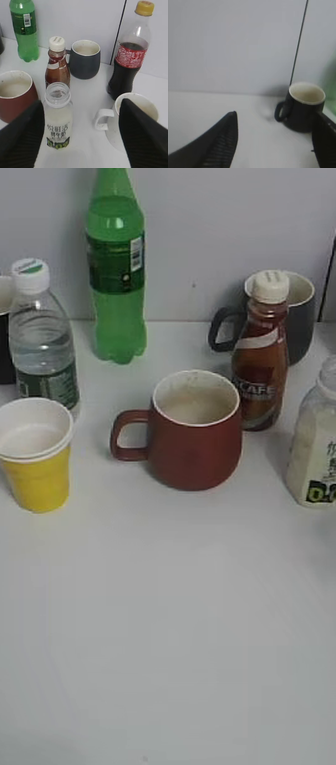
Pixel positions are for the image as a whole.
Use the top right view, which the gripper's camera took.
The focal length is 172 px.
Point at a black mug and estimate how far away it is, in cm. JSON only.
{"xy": [302, 106], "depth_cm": 34.3}
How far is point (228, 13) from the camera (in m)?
0.362
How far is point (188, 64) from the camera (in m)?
0.421
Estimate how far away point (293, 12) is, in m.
0.367
